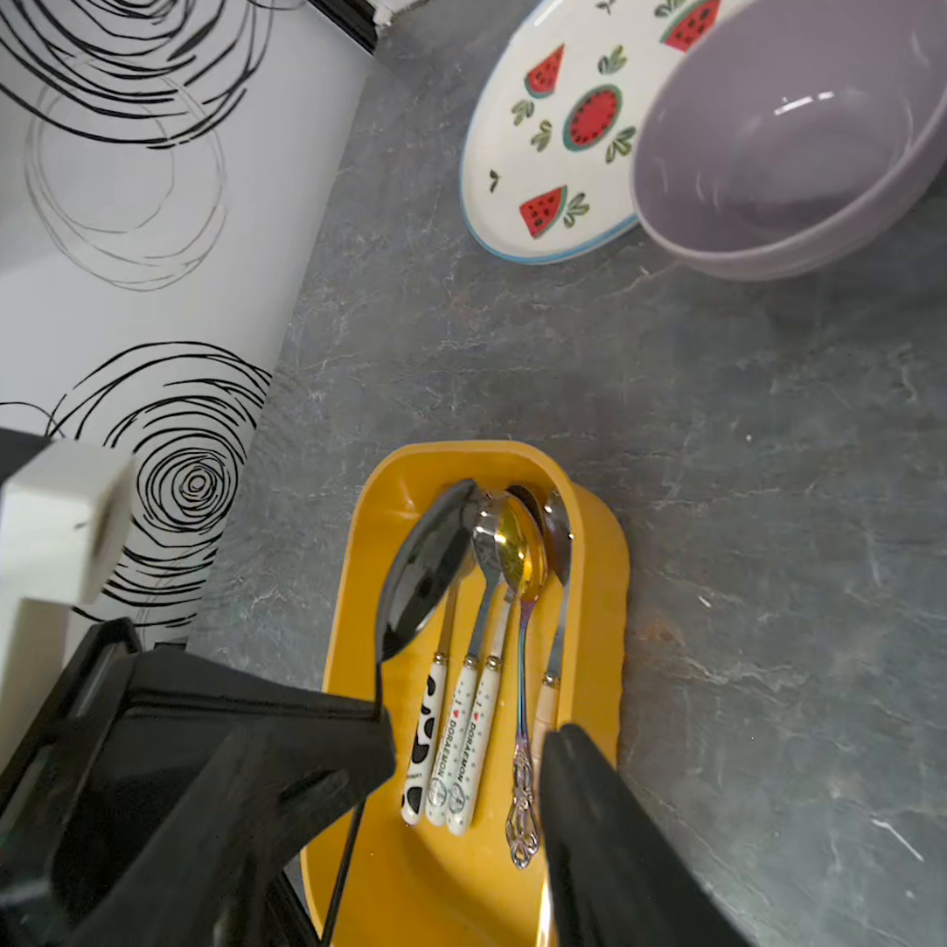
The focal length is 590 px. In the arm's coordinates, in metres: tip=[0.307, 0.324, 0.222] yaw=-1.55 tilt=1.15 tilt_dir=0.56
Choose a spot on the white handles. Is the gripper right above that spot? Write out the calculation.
White handles: at (450, 748)
Going straight down, the gripper lands at: (830, 733)
Error right in the image ≈ -0.182 m
Error up in the image ≈ -0.010 m
Image right, in the arm's axes = (cos(yaw), sin(yaw)) = (cos(-1.55), sin(-1.55)) = (0.021, -1.000)
Image up, in the arm's axes = (-sin(yaw), cos(yaw)) = (1.000, 0.021)
Move = error right × image right + error up × image up = -0.182 × (0.021, -1.000) + (-0.010) × (1.000, 0.021) = (-0.014, 0.182) m
New position = tip + move = (0.307, 0.324) + (-0.014, 0.182) = (0.293, 0.506) m
Distance to move = √((-0.014)² + 0.182²) = 0.183 m
Lined up (within 0.02 m)? 0.183 ≥ 0.02, so no
